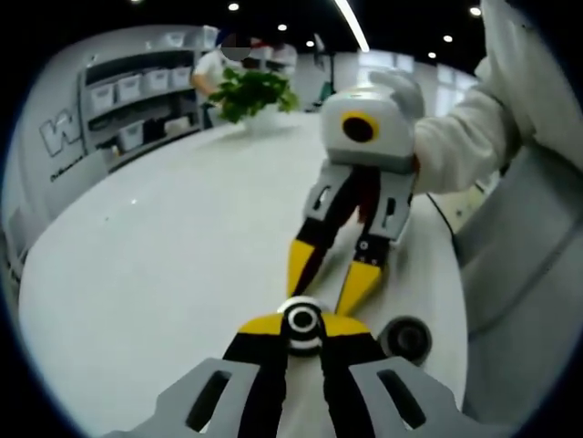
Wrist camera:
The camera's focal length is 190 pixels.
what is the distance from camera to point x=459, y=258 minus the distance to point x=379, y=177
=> Approx. 1.3 in
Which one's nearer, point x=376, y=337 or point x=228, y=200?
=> Point x=376, y=337
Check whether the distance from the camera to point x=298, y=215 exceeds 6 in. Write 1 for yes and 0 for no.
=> 1
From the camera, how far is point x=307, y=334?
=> Approx. 4.4 in
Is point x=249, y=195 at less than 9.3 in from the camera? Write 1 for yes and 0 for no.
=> 0
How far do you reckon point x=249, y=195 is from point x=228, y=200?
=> Approx. 1.4 in
